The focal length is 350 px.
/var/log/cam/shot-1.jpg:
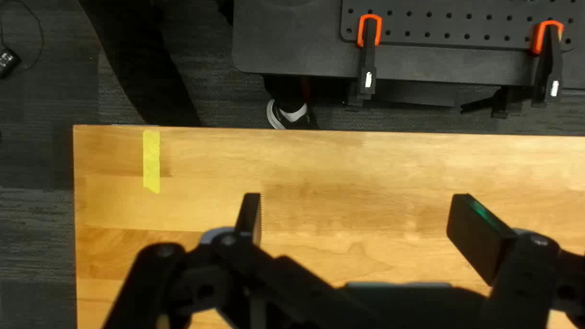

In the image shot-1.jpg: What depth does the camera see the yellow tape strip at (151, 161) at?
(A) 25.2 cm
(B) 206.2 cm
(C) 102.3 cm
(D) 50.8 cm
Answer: D
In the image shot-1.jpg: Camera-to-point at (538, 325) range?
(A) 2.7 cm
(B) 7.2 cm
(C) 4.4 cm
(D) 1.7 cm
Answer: B
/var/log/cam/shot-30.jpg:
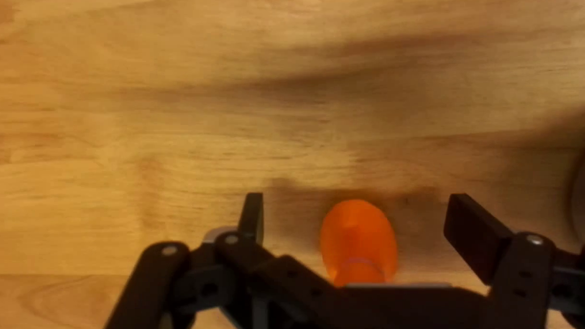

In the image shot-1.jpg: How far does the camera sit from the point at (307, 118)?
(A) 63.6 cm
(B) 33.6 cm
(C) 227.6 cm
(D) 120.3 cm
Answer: D
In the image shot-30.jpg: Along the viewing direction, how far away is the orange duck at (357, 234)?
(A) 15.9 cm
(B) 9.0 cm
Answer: A
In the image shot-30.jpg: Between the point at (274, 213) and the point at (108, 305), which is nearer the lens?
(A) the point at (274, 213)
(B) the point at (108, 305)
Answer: A
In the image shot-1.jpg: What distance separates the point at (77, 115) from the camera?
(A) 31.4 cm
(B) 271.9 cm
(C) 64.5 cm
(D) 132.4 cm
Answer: D
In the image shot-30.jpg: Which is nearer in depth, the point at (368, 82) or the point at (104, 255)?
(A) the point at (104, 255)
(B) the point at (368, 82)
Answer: B
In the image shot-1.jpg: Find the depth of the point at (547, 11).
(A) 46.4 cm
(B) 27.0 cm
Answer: A
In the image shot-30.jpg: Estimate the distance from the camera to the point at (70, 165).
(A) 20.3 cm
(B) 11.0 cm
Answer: A
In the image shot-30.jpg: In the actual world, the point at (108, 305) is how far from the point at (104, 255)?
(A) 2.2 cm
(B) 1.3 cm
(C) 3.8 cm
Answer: C
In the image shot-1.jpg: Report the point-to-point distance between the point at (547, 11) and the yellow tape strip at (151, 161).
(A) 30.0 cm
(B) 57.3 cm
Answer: B
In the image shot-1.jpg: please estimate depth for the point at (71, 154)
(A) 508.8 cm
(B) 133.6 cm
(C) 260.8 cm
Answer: B
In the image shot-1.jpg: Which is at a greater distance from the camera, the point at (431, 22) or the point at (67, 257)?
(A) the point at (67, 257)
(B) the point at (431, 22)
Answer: A
